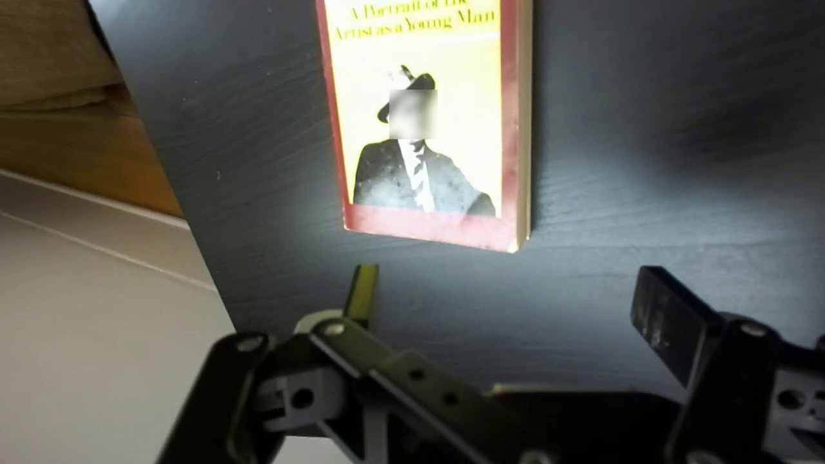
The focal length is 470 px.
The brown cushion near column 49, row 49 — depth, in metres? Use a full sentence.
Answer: The brown cushion near column 49, row 49 appears at a camera distance of 0.938 m.
